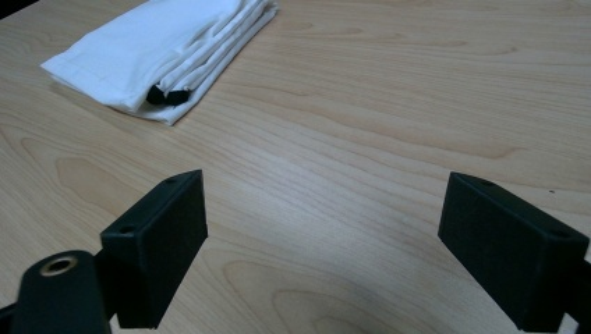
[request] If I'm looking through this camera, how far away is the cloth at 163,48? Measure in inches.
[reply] Looks like 10.6 inches.
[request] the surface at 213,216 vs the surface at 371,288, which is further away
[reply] My answer is the surface at 213,216.
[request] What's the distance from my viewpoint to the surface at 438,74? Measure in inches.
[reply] It's about 8.3 inches away.
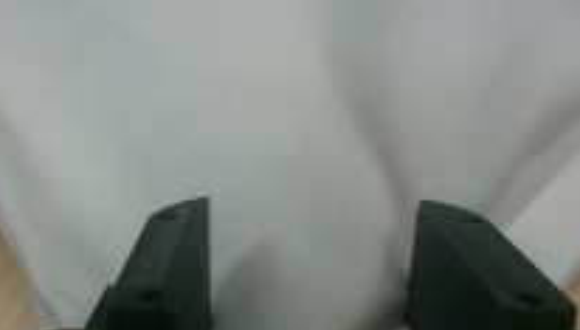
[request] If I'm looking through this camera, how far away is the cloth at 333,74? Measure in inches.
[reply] Looks like 5.1 inches.
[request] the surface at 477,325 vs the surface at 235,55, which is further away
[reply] My answer is the surface at 235,55.
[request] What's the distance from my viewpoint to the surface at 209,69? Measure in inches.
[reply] It's about 5.3 inches away.
